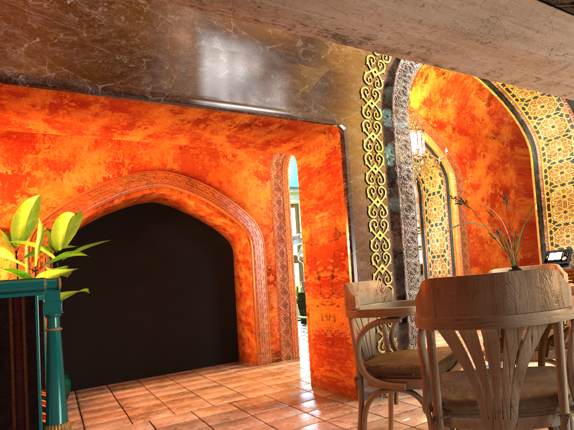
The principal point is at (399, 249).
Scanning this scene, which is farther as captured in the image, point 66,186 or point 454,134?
point 454,134

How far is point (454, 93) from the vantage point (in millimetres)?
9838

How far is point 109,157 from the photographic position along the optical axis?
20.7 feet

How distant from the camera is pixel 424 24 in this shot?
245 centimetres

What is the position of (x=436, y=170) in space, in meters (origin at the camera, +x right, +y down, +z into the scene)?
(0.70, -1.67, 10.14)

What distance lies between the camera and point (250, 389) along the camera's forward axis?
5.62 metres

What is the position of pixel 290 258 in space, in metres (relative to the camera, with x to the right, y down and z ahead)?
(-1.79, 0.15, 7.62)

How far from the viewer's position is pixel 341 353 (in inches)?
193

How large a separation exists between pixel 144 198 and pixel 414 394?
5796 mm

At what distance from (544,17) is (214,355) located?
6.94 m

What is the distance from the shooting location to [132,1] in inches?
146

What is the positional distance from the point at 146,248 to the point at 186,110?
4.00m

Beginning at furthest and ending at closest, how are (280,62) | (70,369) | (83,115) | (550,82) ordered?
(70,369)
(280,62)
(83,115)
(550,82)

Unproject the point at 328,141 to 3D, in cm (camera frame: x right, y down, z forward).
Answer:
(-79, -112, 497)

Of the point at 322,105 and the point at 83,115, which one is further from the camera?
the point at 322,105

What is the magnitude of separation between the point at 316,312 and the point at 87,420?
2.50 metres

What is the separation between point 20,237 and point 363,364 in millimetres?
4895

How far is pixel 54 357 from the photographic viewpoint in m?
2.30

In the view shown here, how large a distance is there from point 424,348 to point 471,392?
0.27m

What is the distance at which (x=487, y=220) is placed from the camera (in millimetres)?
10459

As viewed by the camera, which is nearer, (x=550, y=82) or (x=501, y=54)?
(x=501, y=54)

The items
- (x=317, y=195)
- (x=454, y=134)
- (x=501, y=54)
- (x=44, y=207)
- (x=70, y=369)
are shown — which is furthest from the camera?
(x=454, y=134)

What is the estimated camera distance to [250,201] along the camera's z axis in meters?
7.39
